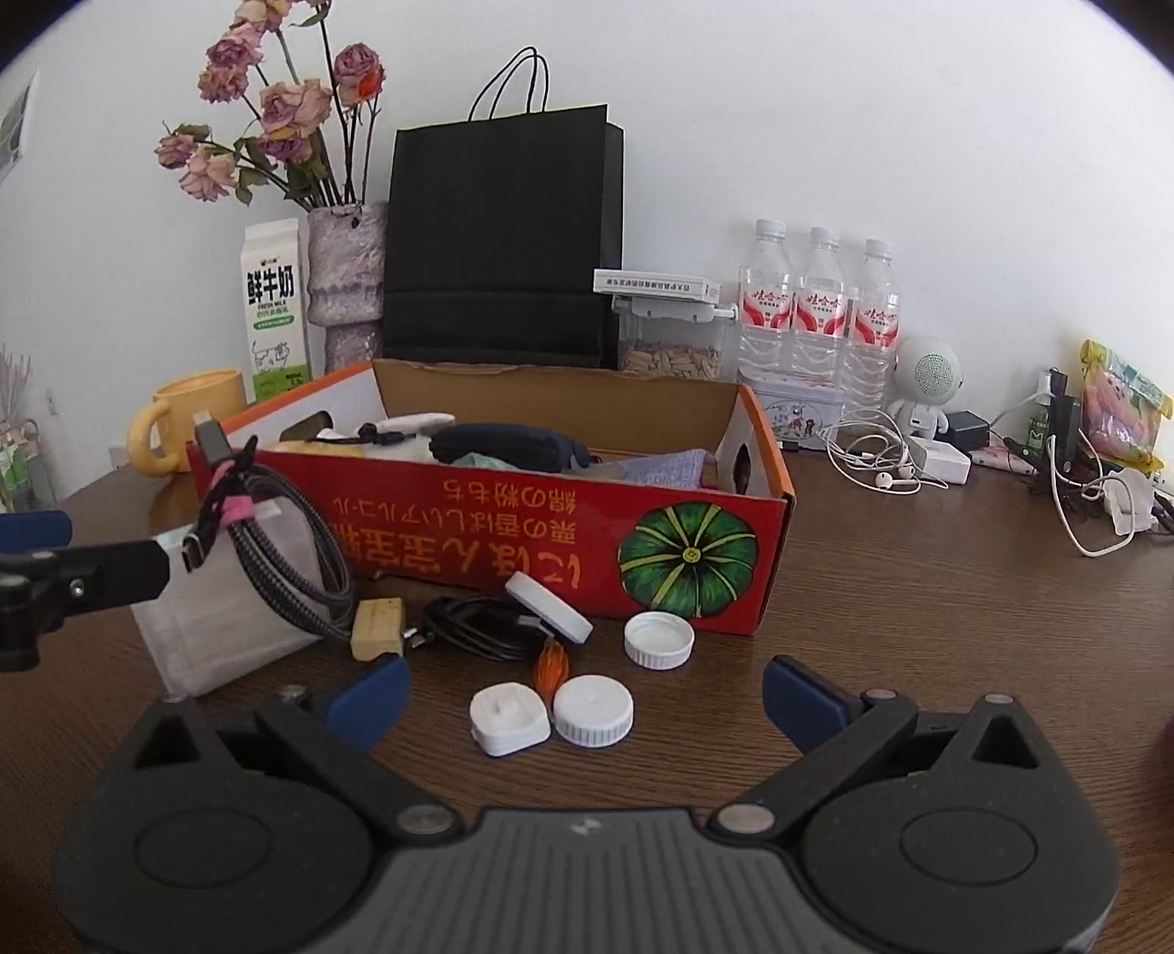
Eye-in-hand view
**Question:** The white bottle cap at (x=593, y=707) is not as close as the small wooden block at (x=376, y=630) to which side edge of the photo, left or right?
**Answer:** Left

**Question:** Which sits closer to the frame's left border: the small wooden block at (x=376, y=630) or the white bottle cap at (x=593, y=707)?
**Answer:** The small wooden block

